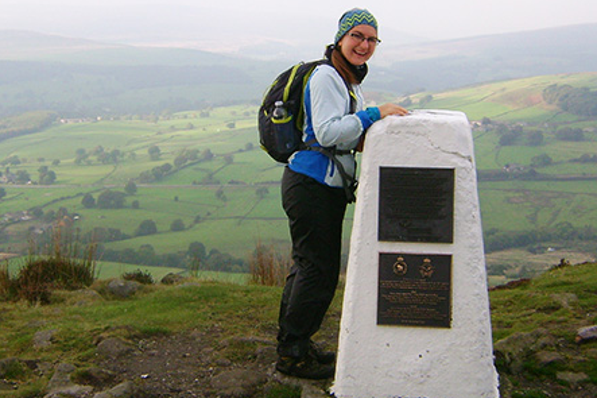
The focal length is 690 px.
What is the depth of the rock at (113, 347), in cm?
650.4
